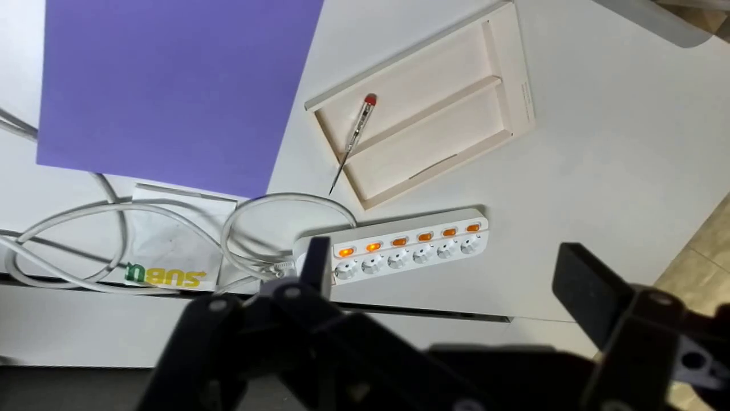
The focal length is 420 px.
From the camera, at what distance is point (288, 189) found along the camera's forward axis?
58.8 centimetres

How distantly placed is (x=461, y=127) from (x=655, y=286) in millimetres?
769

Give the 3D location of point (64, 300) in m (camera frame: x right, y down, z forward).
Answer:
(-0.415, 0.128, 0.575)

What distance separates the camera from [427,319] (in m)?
0.820

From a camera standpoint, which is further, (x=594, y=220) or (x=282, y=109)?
(x=594, y=220)

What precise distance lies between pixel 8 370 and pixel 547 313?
0.968 m

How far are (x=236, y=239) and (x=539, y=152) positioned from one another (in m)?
0.491

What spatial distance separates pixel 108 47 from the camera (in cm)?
44.1

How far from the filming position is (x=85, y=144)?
48.1 centimetres

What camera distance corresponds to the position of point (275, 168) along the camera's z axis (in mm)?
567

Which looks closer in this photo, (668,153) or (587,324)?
(587,324)

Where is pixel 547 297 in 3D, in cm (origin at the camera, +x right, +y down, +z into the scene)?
(38.2, 19.2, 88.9)

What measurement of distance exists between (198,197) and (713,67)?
2.682 feet

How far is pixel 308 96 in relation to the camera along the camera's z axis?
1.736 ft

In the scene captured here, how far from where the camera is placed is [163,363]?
8.8 centimetres

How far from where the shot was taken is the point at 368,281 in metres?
0.720

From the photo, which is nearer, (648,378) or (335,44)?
(648,378)
